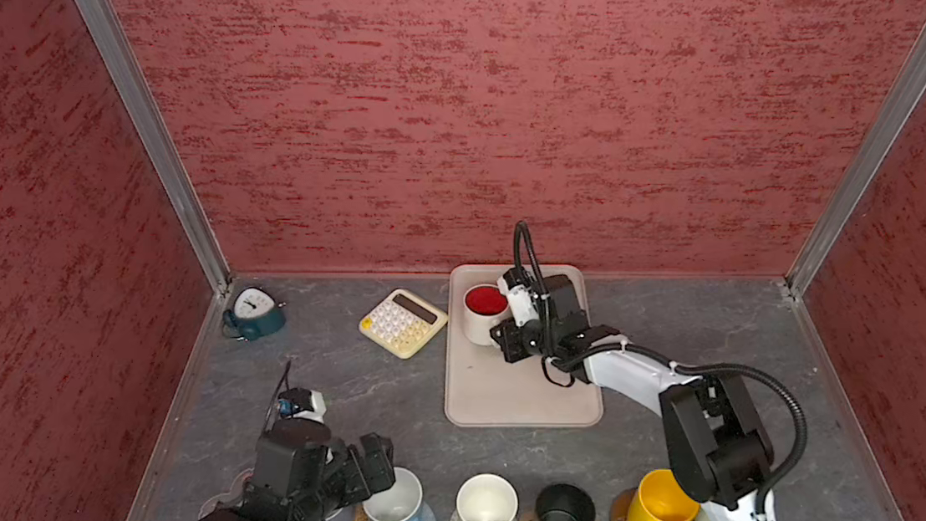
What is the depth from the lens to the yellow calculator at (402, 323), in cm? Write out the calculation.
Opposite edges: (379, 346), (426, 300)
Actual size ≈ 12.8 cm
Size in pixels = √((426 - 379)² + (346 - 300)²) = 66 px
Focal length ≈ 610 px
Distance from the camera = focal length · actual size / size in pixels = 610 · 12.8 / 66 = 118.3 cm
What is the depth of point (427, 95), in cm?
95.9
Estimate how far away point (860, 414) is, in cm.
108.0
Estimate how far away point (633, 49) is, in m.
0.90
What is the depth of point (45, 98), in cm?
77.7
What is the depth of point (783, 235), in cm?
118.4
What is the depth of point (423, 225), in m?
1.17
